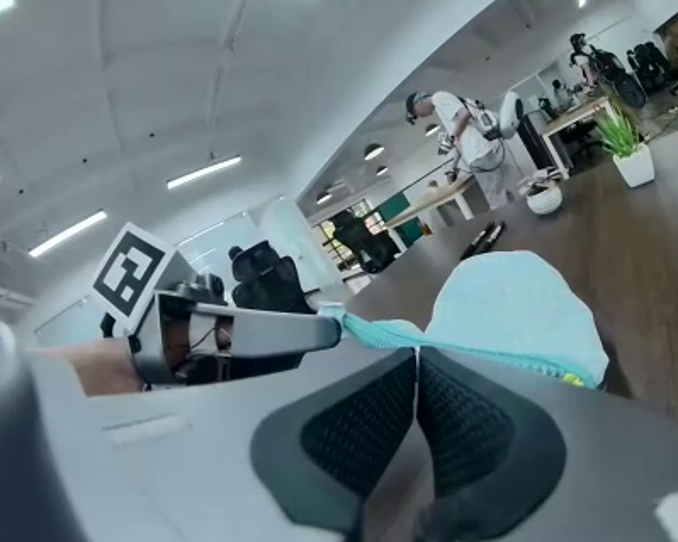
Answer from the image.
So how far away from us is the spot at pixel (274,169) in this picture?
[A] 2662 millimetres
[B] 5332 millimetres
B

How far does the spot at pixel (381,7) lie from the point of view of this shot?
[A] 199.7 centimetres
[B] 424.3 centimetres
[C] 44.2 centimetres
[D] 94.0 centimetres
A

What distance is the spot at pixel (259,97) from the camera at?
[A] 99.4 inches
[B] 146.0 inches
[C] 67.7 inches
B

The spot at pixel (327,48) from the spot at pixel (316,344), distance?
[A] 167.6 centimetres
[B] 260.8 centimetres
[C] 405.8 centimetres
C

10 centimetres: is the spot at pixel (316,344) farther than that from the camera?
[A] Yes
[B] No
A

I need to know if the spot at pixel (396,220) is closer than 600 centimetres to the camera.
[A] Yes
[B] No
A

